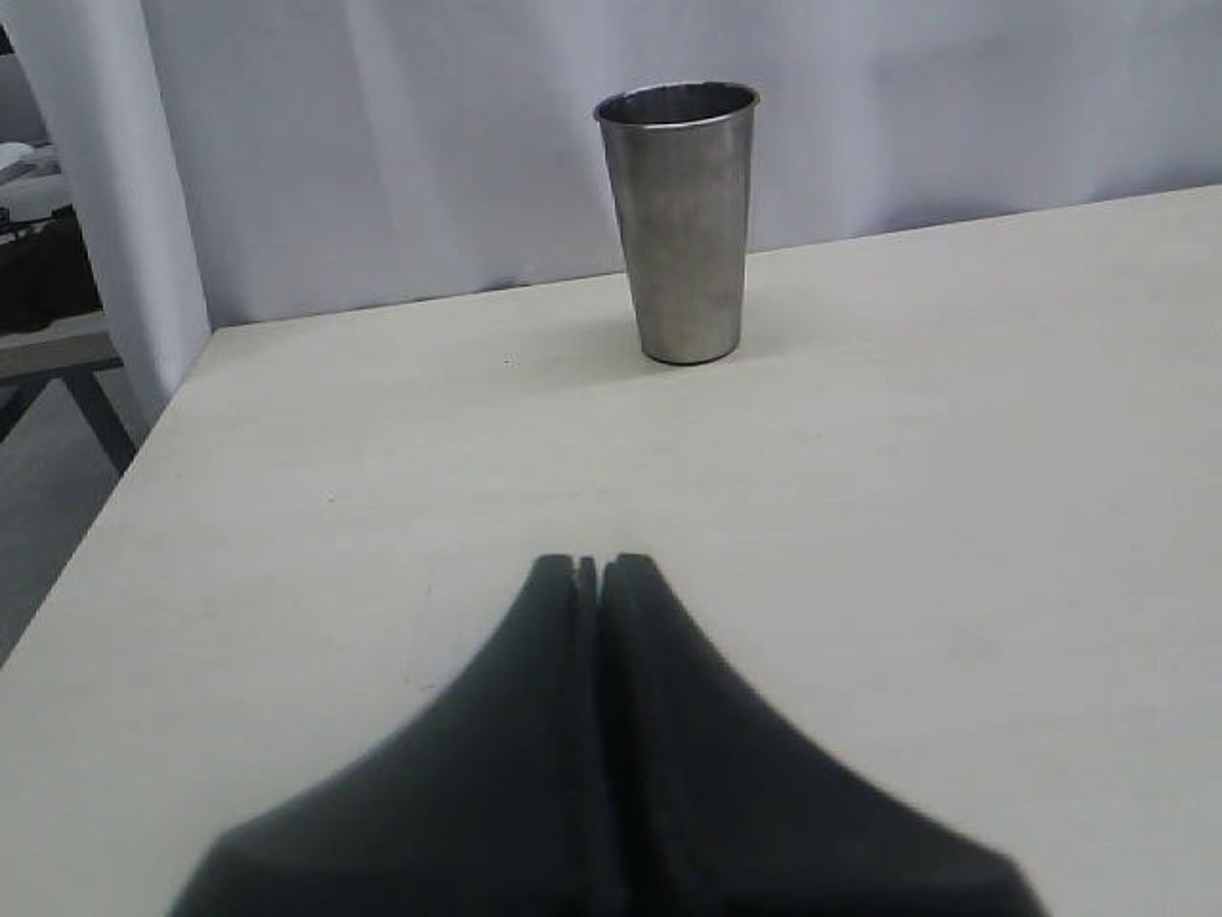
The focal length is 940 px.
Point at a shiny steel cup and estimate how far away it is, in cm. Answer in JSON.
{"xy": [682, 218], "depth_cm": 50.0}
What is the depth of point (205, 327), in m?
0.67
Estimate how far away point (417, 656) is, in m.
0.38
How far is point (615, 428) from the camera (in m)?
0.50
